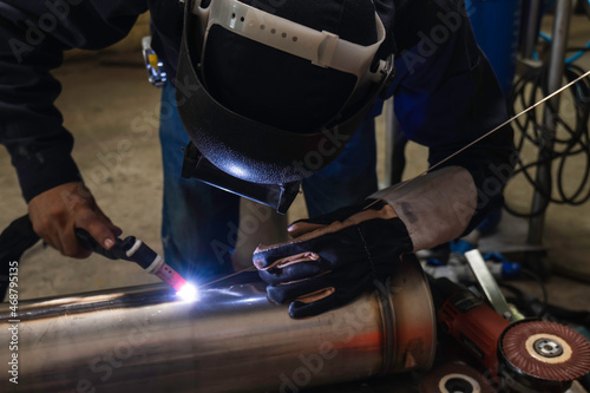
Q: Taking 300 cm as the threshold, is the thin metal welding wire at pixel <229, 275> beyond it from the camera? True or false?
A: false
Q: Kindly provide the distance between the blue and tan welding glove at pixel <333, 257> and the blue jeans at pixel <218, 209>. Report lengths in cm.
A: about 43.9 cm
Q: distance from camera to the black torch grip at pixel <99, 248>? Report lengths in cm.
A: about 119.4 cm
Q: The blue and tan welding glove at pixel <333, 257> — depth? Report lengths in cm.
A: about 105.6 cm
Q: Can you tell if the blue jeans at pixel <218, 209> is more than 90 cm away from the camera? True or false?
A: true
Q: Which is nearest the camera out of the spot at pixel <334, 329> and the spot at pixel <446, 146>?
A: the spot at pixel <334, 329>
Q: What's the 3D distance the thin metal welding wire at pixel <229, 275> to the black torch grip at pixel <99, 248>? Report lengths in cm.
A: about 19.2 cm
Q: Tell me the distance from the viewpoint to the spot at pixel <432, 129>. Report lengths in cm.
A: about 123.3 cm
